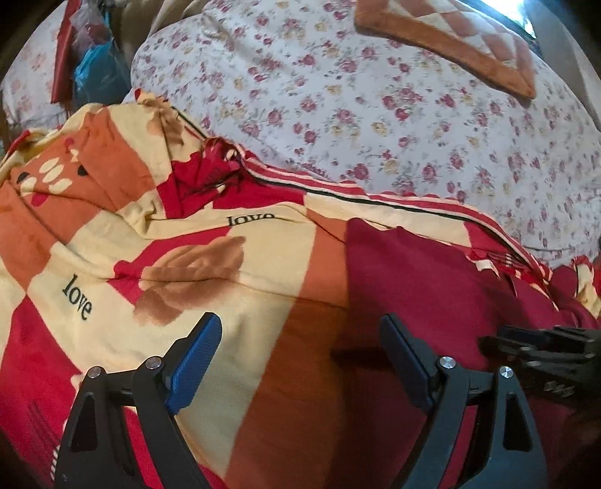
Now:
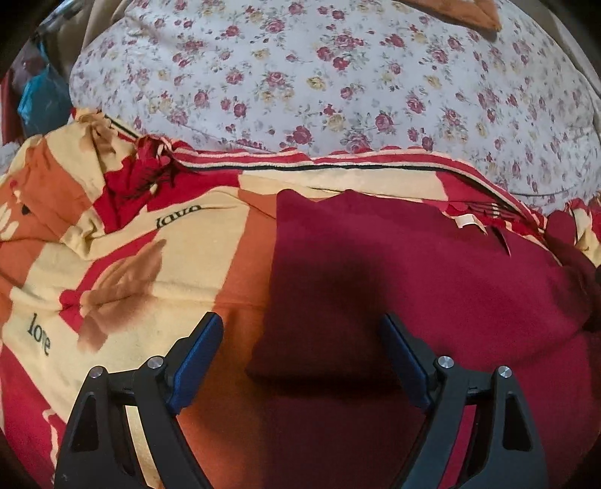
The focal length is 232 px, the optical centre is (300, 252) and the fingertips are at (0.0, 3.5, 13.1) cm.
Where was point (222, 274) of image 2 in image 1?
[300, 276]
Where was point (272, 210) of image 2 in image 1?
[337, 232]
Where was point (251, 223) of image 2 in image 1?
[319, 239]
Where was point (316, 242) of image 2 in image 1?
[378, 265]
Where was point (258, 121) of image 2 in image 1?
[325, 151]
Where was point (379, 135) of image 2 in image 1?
[424, 183]
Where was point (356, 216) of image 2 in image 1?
[405, 249]
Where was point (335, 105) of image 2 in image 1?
[392, 151]
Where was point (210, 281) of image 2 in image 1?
[292, 280]
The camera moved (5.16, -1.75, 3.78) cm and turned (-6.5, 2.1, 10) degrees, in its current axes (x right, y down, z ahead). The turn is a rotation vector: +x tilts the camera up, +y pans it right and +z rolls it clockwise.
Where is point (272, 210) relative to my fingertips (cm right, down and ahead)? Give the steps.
Same point in image 1: (337, 232)
Lens distortion: small
Corrected for the turn = (337, 232) rotated by (6.5, -2.1, -10) degrees = (323, 200)
Parallax in x = 323 - 272 = 51 px
Pixels from centre = 323 - 300 = 23 px
Depth = (focal length · move right - pixels from centre · move ahead) / parallax = (232 · 5.16 - 23 · 3.78) / 51 = (1197.12 - 86.94) / 51 = 1110.18 / 51 = 21.8 cm
Right of the camera ≈ -2.7 cm
Down from the camera ≈ -4.1 cm
From the fingertips = (right, down, depth) - fingertips = (-2.7, -4.1, 21.8) - (0.0, 3.5, 13.1) = (-2.7, -7.6, 8.7) cm
If I closed now, would that point be between the fingertips? no
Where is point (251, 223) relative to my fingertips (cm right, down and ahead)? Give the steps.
Same point in image 1: (319, 239)
Lens distortion: small
Corrected for the turn = (319, 239) rotated by (6.5, -2.1, -10) degrees = (306, 210)
Parallax in x = 306 - 251 = 55 px
Pixels from centre = 306 - 300 = 6 px
Depth = (focal length · move right - pixels from centre · move ahead) / parallax = (232 · 5.16 - 6 · 3.78) / 55 = (1197.12 - 22.68) / 55 = 1174.44 / 55 = 21.4 cm
Right of the camera ≈ -4.7 cm
Down from the camera ≈ -2.8 cm
From the fingertips = (right, down, depth) - fingertips = (-4.7, -2.8, 21.4) - (0.0, 3.5, 13.1) = (-4.7, -6.3, 8.3) cm
If I closed now, would that point be between the fingertips? no
